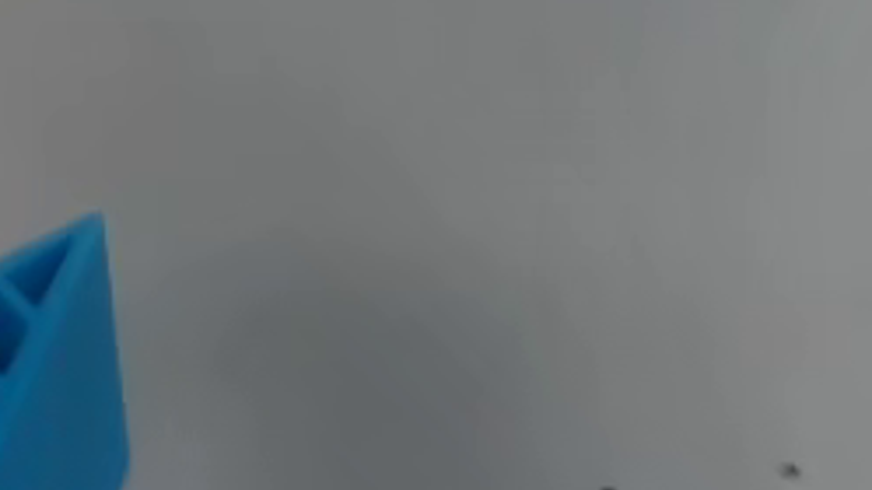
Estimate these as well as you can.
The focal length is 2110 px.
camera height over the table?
14.3 inches.
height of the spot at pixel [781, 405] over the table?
0.0 inches.
